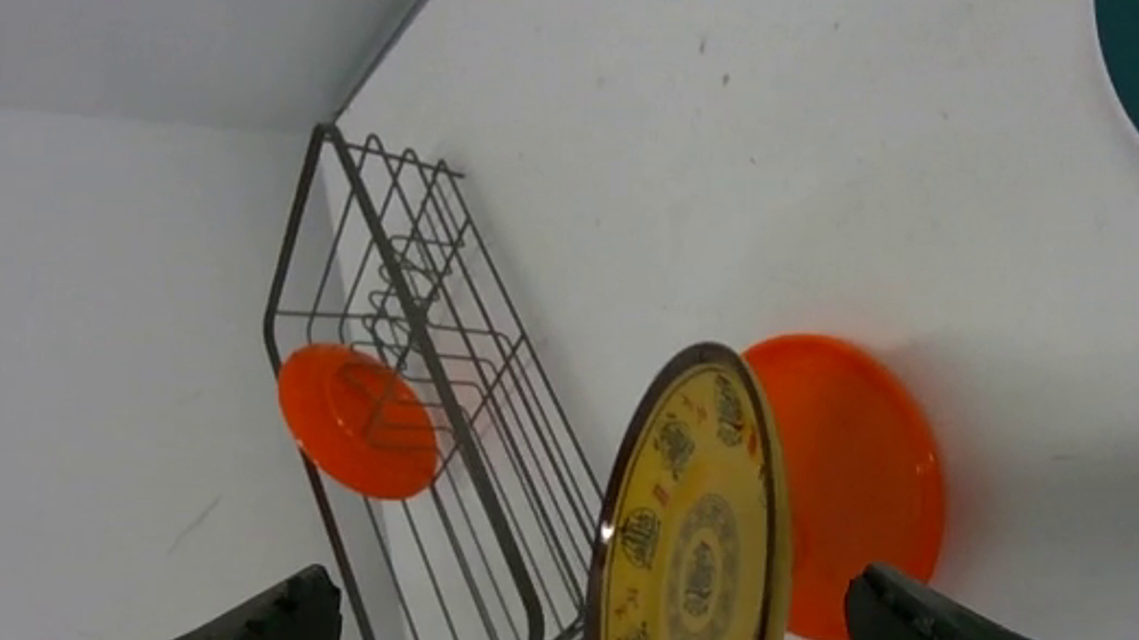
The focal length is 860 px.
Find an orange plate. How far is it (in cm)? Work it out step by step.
Location: (362, 427)
Edge pixels: (292, 355), (423, 486)
Span in the image = √((423 − 292)² + (486 − 355)²) = 185 px
Physical span ≈ 13.3 cm
Depth = focal length × physical span ÷ span in the image = 860 × 13.3 ÷ 185 = 61.8 cm
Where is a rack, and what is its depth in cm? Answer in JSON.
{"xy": [464, 575], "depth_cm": 72.4}
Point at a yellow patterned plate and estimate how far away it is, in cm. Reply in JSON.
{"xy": [691, 554], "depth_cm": 24.8}
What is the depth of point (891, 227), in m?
0.37
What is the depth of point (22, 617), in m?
0.78
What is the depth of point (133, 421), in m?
0.85
